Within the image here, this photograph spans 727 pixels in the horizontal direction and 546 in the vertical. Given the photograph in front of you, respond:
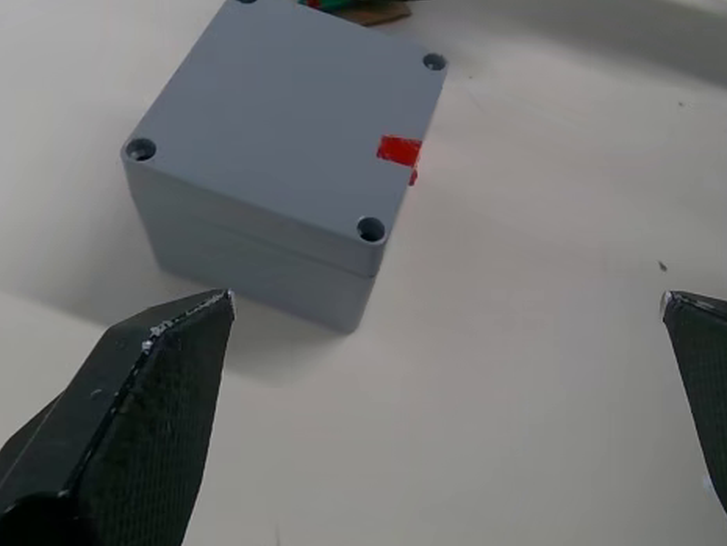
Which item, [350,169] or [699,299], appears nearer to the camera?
[699,299]

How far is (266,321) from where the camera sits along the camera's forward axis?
20.3 cm

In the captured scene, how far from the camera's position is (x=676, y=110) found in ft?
0.95

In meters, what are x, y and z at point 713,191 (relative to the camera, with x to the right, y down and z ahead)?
(0.157, -0.036, 0.268)

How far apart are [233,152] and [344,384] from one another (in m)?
0.08

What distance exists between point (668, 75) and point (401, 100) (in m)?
0.20

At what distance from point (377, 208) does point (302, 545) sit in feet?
0.31

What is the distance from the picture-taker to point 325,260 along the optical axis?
0.17 meters

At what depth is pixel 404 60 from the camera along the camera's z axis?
0.19 meters

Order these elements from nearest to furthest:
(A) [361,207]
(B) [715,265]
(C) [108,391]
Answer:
(C) [108,391]
(A) [361,207]
(B) [715,265]

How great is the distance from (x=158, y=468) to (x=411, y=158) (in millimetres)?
117

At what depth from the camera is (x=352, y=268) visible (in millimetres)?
167

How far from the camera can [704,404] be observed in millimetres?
87

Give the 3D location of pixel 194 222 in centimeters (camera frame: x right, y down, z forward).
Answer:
(-4.6, -1.4, 17.1)

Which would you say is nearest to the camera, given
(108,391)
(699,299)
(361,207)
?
(108,391)

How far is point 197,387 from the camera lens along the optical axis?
84mm

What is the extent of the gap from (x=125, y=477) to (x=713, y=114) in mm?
318

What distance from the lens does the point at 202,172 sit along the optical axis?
0.514ft

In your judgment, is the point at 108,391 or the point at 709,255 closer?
the point at 108,391

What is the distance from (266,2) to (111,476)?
165mm

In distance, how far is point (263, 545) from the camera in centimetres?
17.2

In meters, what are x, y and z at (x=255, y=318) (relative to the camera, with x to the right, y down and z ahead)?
(-0.035, 0.015, 0.203)

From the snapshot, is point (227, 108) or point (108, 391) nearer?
point (108, 391)
